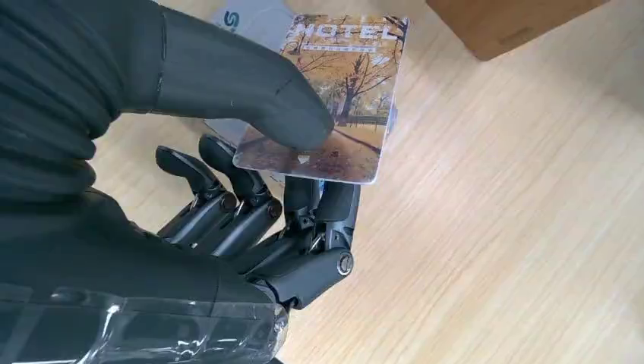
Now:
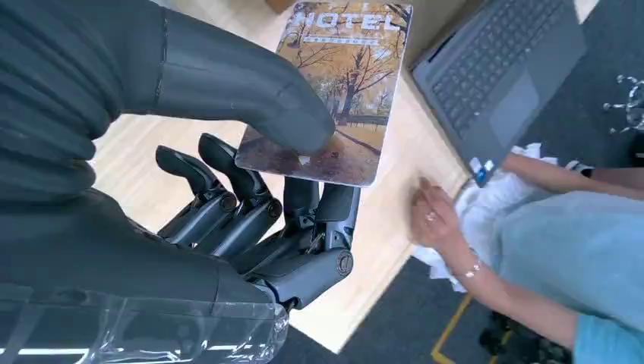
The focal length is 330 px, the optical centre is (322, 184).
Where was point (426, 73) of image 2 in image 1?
out of view
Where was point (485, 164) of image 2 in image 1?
out of view
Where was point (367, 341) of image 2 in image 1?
out of view
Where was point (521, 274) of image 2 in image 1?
out of view
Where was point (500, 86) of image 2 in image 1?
out of view
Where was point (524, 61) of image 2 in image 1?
out of view
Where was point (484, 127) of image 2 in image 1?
out of view
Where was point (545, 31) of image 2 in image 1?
out of view
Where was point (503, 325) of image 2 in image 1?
out of view
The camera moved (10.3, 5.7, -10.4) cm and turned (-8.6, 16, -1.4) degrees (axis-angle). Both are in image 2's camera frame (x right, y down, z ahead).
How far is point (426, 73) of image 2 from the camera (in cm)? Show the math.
In image 1: out of view, so can't triangulate
Depth ≈ 45.3 cm
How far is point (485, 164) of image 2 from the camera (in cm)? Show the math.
In image 1: out of view, so can't triangulate
Depth ≈ 55.1 cm
